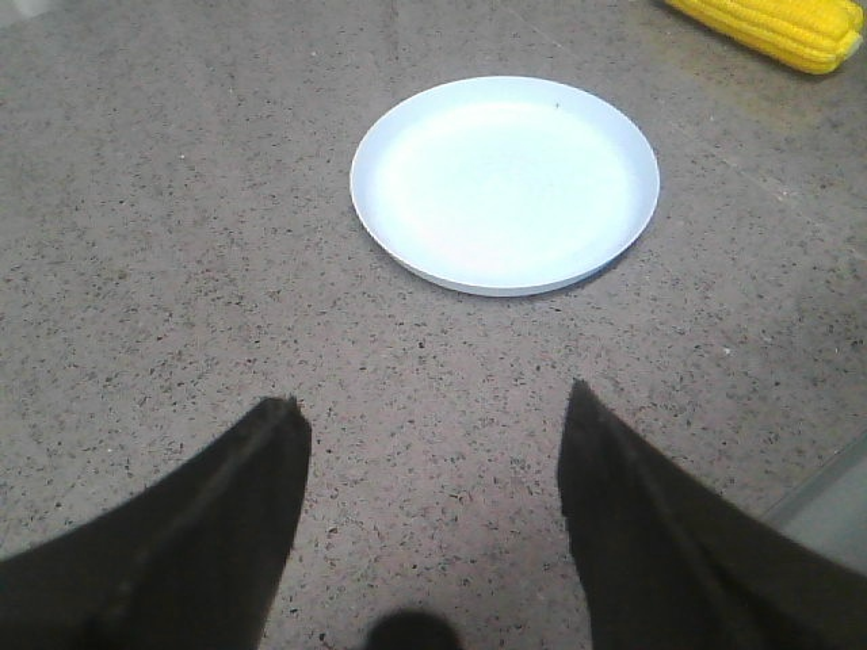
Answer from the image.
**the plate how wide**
18.2 cm

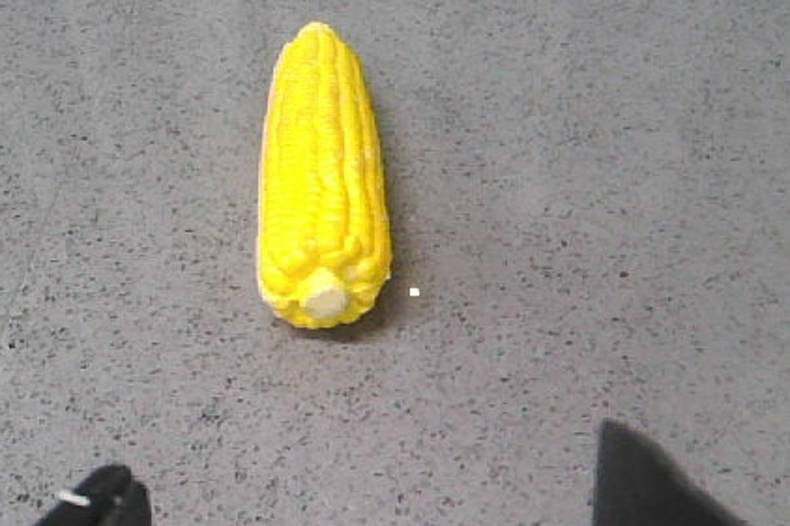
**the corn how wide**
4.6 cm

